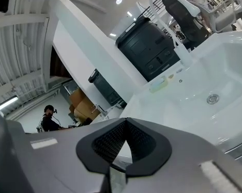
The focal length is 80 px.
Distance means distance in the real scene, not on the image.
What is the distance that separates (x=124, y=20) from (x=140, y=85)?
553.1 centimetres

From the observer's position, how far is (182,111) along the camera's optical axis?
0.990 ft

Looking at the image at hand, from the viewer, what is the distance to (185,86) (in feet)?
1.042

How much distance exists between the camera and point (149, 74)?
77.2cm

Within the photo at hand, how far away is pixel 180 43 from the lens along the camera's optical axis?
0.255 meters

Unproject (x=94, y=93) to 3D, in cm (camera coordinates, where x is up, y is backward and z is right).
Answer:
(5.1, -137.9, -47.5)

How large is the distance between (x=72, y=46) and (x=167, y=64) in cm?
186.4

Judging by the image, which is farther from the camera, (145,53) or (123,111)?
(145,53)

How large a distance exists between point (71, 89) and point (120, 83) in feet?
6.104

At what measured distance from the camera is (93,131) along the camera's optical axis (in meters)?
0.077

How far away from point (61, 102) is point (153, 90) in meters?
3.798

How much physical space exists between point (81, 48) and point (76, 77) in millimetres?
821

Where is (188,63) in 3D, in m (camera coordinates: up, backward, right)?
(0.149, -0.280, 0.327)

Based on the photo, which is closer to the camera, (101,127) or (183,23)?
(101,127)

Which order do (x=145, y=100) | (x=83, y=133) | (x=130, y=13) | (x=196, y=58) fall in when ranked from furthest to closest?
1. (x=130, y=13)
2. (x=145, y=100)
3. (x=196, y=58)
4. (x=83, y=133)

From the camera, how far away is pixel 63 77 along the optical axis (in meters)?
2.497

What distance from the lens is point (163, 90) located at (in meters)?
0.396

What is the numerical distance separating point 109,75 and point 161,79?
431 mm

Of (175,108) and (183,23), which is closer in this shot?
(175,108)

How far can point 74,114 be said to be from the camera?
5.044 feet

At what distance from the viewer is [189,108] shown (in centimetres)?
28.7

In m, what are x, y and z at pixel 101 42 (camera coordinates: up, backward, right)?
(0.446, -0.555, -0.174)

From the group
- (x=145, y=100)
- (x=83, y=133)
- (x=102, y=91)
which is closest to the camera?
(x=83, y=133)
